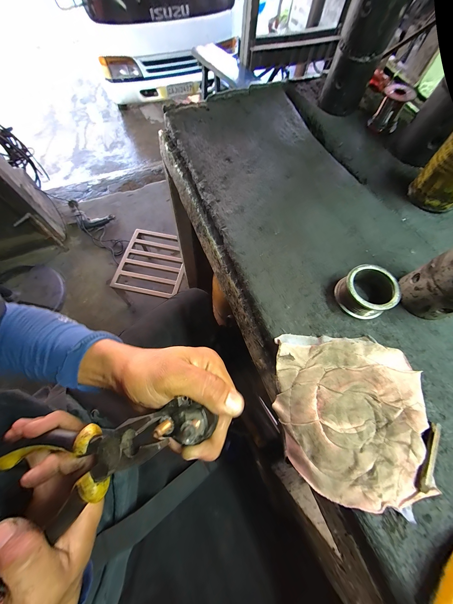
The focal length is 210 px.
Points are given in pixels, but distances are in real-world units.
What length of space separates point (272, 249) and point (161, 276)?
77.7 centimetres

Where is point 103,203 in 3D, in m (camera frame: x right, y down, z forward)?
(-0.845, -0.679, 1.457)

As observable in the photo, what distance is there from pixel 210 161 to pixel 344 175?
24.4 centimetres

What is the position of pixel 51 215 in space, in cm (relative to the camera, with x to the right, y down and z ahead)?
(-100.1, -49.5, 121.0)

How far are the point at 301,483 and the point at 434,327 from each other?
1.291 ft

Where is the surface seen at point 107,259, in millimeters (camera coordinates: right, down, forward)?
(-735, -261, 1309)

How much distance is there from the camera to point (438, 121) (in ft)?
1.097

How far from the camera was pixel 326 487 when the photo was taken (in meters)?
0.203

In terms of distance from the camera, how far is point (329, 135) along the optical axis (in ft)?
1.392

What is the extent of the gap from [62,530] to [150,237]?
43.30 inches

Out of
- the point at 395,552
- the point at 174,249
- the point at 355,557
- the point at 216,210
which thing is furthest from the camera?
the point at 174,249

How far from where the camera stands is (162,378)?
6.73 inches

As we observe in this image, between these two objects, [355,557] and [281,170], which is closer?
[355,557]

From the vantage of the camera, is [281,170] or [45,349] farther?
[281,170]

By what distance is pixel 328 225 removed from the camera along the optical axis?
1.104ft

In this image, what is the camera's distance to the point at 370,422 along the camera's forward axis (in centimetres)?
21.8

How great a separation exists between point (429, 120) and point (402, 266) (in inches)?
10.16

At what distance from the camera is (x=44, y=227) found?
1.142 meters

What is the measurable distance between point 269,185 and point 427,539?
466 mm

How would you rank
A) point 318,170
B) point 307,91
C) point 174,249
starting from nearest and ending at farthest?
point 318,170
point 307,91
point 174,249

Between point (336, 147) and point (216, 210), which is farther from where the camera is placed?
point (336, 147)

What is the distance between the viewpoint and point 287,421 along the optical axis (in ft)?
0.749

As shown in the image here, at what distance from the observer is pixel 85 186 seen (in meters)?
1.897
